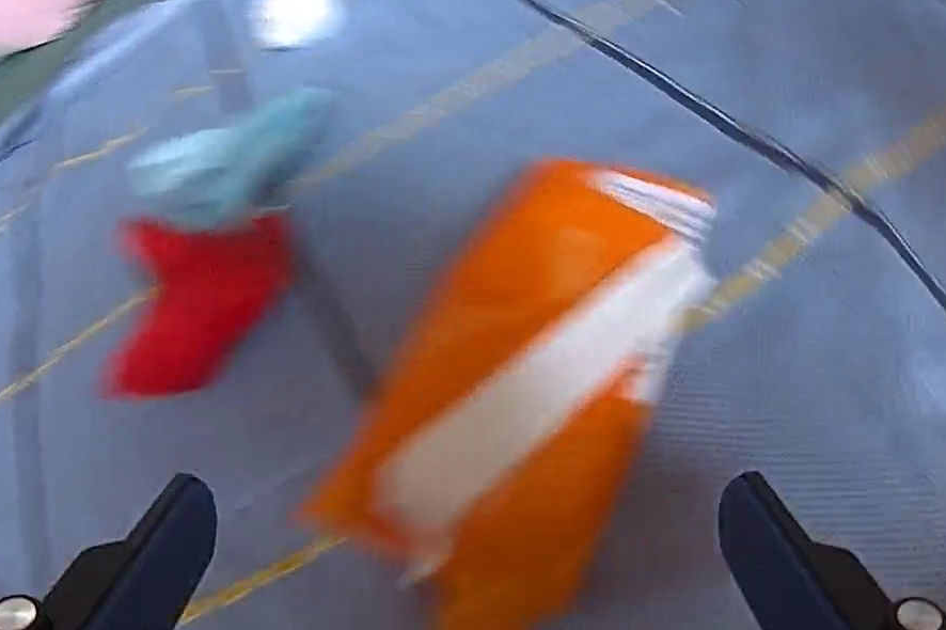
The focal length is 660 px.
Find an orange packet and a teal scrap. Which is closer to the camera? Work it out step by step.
Orange packet: at (514, 384), depth ~ 15.7 cm
Teal scrap: at (231, 155), depth ~ 26.1 cm
Depths: 15.7 < 26.1
Answer: orange packet
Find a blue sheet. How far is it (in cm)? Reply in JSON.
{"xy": [866, 384], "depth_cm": 16.1}
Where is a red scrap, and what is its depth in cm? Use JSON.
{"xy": [193, 315], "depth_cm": 23.1}
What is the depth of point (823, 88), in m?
0.224
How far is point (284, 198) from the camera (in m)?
0.283
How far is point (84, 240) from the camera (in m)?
0.324
